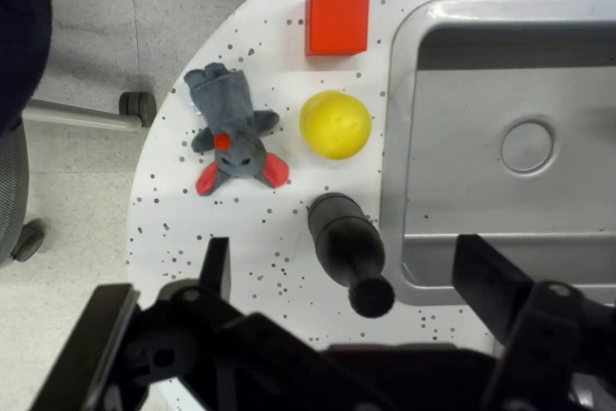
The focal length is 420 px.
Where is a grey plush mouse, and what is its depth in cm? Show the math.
Pixel: (238, 124)
Endpoints: (230, 71), (242, 176)
Size in pixels = √((242 − 230)² + (176 − 71)²) = 106 px
Physical size ≈ 5.5 cm
Depth = focal length × physical size ÷ size in pixels = 420 × 5.5 ÷ 106 = 21.8 cm
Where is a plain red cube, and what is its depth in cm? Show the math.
Pixel: (335, 12)
Endpoints: (306, 26), (367, 26)
Size in pixels = 367 − 306 = 61 px
Physical size ≈ 3.0 cm
Depth = focal length × physical size ÷ size in pixels = 420 × 3.0 ÷ 61 = 20.7 cm
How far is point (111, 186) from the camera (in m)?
0.806
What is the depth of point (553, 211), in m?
0.325
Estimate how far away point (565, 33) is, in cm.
24.8
